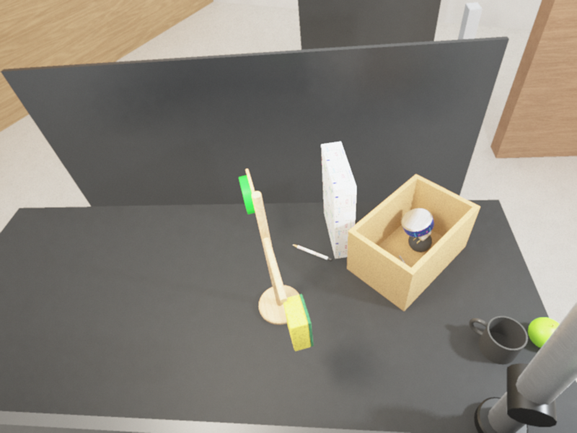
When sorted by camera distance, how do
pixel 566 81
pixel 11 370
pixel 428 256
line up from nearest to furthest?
pixel 428 256
pixel 11 370
pixel 566 81

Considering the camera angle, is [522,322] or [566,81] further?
[566,81]

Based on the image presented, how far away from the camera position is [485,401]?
2.701 feet

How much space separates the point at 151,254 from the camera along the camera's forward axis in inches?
48.95

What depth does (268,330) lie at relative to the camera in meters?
1.023

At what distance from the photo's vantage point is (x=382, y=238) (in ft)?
3.836

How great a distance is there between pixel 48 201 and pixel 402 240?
88.63 inches

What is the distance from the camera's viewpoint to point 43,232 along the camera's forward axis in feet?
4.473

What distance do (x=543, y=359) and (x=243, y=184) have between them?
68.7 centimetres

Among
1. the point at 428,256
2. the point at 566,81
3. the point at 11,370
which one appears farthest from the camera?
the point at 566,81

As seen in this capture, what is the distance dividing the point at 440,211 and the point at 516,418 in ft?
1.904

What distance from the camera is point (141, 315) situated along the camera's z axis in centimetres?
109.1

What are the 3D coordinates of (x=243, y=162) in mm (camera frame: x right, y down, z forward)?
(-192, -232, 1637)

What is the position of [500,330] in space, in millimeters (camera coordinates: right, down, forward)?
(521, 278, 941)

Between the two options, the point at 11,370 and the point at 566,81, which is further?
the point at 566,81

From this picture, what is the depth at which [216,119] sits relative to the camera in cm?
149.0

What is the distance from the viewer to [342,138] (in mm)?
1512

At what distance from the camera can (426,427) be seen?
2.728ft

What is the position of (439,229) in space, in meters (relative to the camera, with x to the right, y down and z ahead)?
(0.459, 0.038, 1.166)

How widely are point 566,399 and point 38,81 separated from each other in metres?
1.875

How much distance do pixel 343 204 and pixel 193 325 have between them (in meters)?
0.524

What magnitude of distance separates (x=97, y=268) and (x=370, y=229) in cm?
86.2
